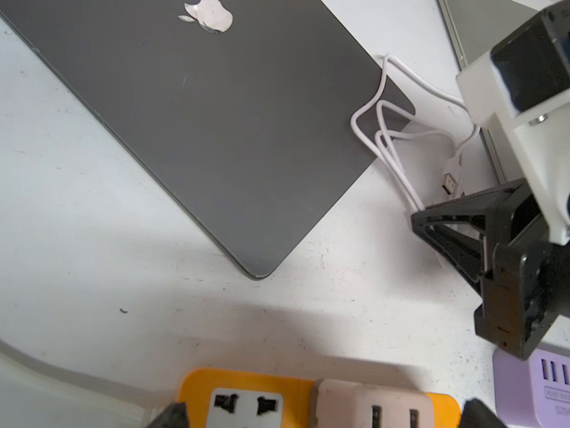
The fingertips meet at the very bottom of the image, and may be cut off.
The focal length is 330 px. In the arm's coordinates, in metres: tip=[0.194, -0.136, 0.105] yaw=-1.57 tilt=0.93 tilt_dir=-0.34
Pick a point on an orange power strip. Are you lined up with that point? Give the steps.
Orange power strip: pixel (245, 384)
Going straight down, the gripper lands at: (262, 399)
Gap right in the picture ~ -0.008 m
Gap up in the picture ~ 0.007 m
Picture right, in the arm's axes = (cos(yaw), sin(yaw)) = (cos(-1.57), sin(-1.57)) = (0.001, -1.000)
Picture up, in the arm's axes = (-sin(yaw), cos(yaw)) = (1.000, 0.001)
Move = gap right * picture right + gap up * picture up = -0.008 * (0.001, -1.000) + 0.007 * (1.000, 0.001) = (0.007, 0.008) m
Target = tip + move = (0.194, -0.136) + (0.007, 0.008) = (0.201, -0.128) m
Distance to move = sqrt(0.007**2 + 0.008**2) = 0.011 m
Lined up (within 0.02 m)? 0.011 < 0.02, so yes
